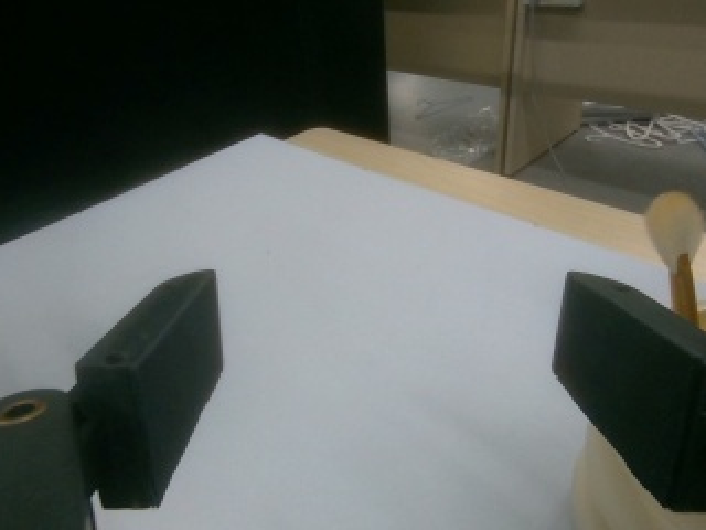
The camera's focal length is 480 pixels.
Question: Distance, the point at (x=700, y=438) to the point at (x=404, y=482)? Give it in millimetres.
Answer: Around 190 mm, point to point.

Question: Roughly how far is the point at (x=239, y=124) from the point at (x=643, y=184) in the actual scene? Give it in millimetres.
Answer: About 1370 mm apart.

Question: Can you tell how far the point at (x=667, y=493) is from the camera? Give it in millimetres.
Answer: Somewhere near 72 mm.

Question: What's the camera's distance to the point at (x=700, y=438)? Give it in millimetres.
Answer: Roughly 69 mm from the viewpoint.

